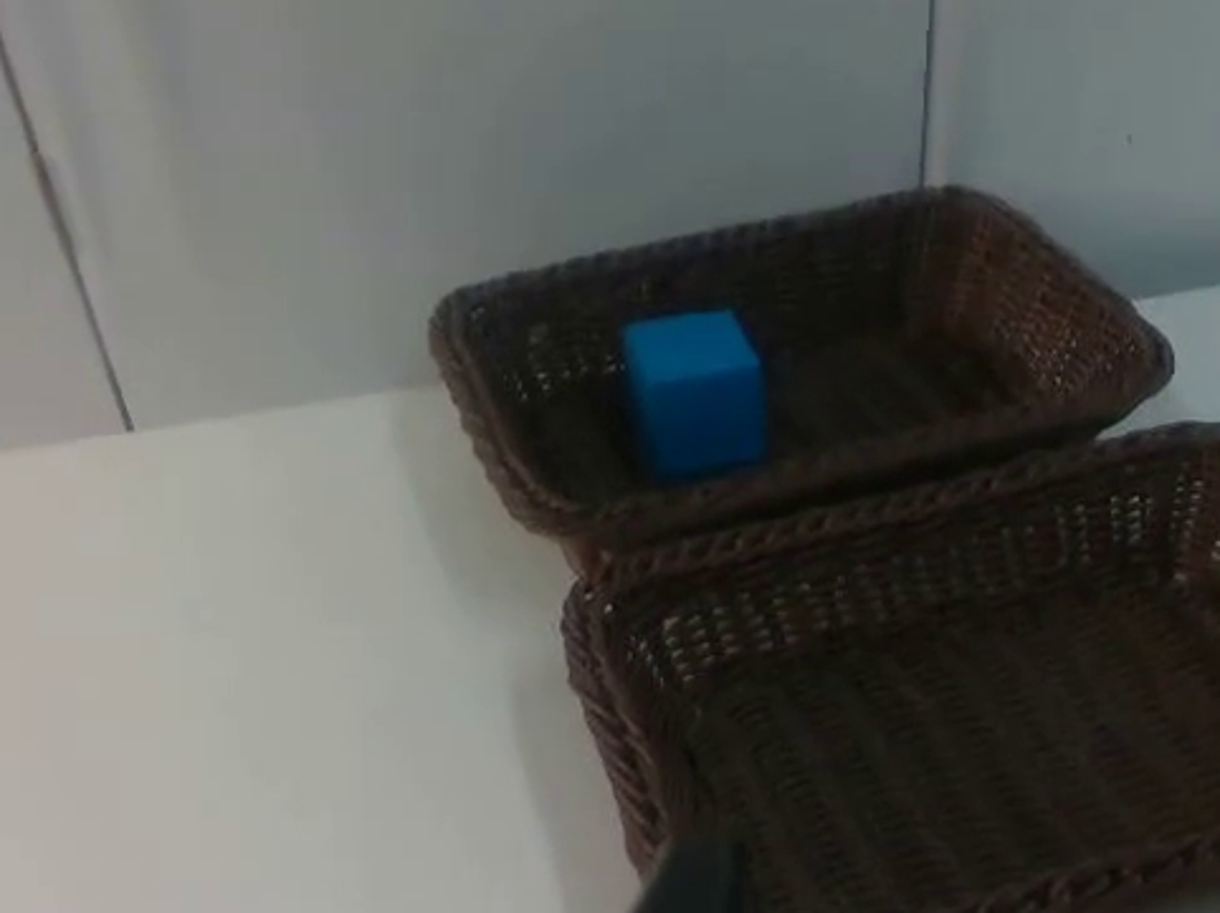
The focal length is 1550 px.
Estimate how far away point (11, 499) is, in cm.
70.8
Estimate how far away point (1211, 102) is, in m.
0.792
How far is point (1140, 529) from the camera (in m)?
0.624
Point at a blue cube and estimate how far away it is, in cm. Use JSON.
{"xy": [694, 393], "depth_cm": 65.1}
